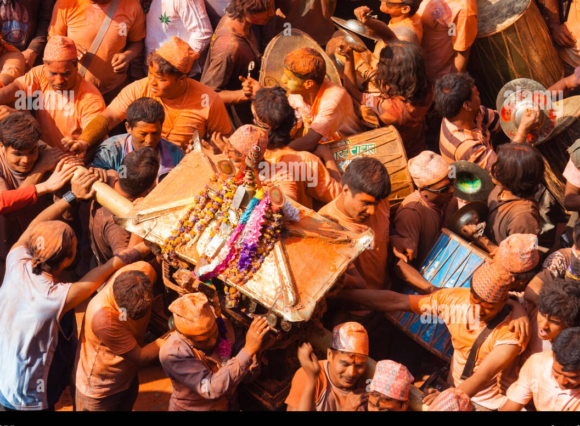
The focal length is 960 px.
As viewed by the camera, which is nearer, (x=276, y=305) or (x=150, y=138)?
(x=276, y=305)

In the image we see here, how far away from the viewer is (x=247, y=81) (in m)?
9.30

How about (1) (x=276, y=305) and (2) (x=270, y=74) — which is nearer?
(1) (x=276, y=305)

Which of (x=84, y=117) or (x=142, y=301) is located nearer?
(x=142, y=301)

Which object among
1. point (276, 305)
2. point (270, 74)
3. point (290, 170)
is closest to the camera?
point (276, 305)

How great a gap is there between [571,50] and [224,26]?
402 centimetres

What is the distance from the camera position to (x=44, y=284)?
24.0 ft

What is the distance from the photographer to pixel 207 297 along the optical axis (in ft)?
23.5

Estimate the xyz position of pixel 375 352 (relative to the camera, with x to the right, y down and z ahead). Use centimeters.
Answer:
(75, 122, 847)

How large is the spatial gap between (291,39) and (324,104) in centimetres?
116

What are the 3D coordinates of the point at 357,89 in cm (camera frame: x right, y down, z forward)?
(68, -124, 966)

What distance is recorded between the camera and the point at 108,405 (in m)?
7.60

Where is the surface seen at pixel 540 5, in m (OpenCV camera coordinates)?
(2.84, -2.36, 10.92)

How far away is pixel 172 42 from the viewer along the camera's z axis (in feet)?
28.7

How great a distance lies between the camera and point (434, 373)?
8.09m

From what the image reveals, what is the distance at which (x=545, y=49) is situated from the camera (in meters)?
10.5

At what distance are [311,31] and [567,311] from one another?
5.03 metres

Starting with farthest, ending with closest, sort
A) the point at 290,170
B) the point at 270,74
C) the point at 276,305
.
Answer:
the point at 270,74, the point at 290,170, the point at 276,305

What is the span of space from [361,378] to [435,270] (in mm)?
1455

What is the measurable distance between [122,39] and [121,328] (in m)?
3.76

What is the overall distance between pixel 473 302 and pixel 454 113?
2.38m

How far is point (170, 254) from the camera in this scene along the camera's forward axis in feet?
23.3

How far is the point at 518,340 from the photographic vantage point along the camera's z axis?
712 centimetres
